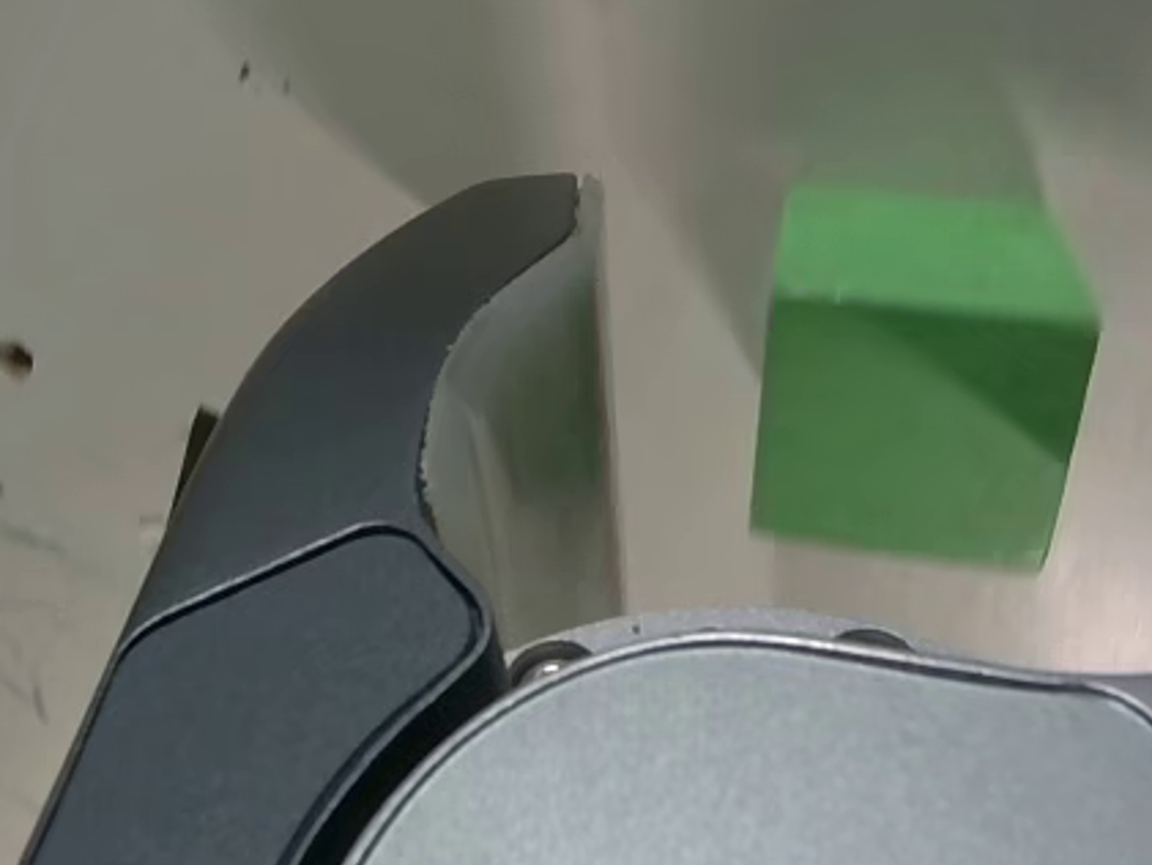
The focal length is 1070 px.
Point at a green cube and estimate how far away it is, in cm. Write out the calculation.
Location: (926, 365)
Opposite edges: (764, 356), (1086, 388)
Apparent size = √((1086 − 764)² + (388 − 356)²) = 324 px
Real size ≈ 4.0 cm
Depth = focal length × real size / apparent size = 1070 × 4.0 / 324 = 13.2 cm
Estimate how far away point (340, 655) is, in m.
0.07
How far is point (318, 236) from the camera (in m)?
0.20
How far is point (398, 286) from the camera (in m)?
0.10
